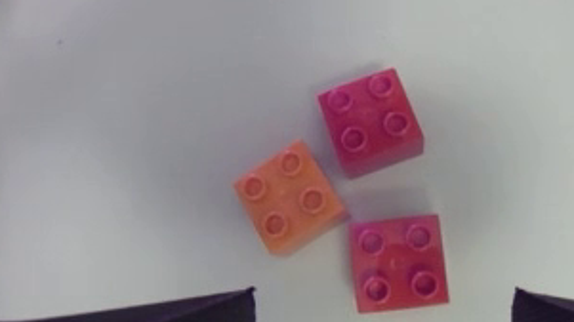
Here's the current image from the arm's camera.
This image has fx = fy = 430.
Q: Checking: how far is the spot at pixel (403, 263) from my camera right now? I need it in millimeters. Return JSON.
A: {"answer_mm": 138}
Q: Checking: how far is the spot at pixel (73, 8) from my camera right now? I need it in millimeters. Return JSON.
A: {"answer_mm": 254}
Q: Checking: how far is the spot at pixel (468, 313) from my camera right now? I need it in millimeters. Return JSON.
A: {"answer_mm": 145}
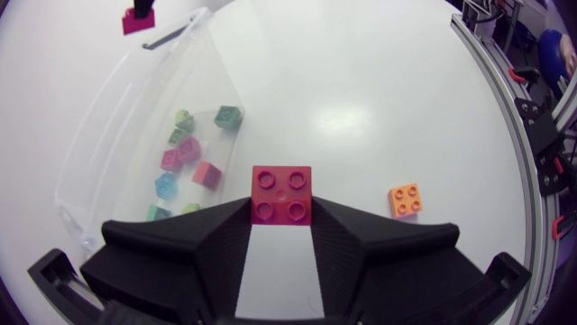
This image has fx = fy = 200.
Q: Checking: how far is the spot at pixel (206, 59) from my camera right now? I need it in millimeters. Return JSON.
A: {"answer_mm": 217}
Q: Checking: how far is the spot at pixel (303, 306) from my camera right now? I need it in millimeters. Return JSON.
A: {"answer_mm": 171}
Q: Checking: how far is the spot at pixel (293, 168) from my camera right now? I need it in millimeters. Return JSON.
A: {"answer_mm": 102}
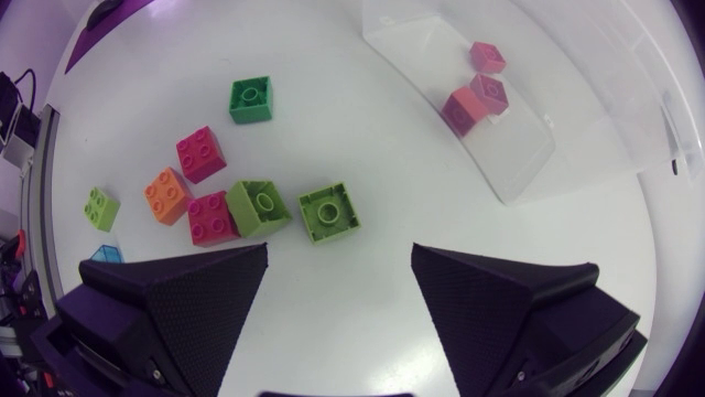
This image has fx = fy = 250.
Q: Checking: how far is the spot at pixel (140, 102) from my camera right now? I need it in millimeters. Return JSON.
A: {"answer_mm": 200}
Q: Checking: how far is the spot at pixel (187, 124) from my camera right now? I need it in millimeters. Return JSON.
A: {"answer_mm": 192}
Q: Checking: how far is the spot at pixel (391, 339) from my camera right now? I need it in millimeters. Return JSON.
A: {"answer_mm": 149}
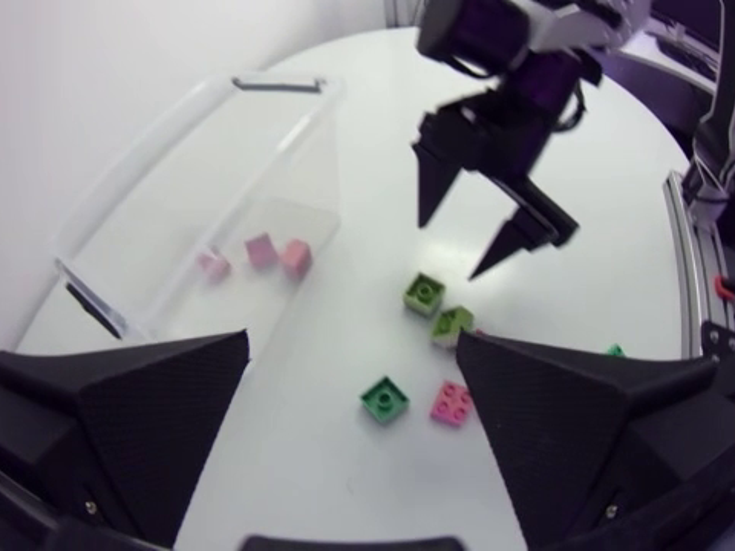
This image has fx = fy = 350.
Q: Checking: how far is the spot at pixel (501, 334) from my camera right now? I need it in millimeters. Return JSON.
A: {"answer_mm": 326}
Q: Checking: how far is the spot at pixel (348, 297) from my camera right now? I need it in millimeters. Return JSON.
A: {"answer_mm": 366}
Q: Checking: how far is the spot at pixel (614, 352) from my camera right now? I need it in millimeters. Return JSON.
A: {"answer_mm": 274}
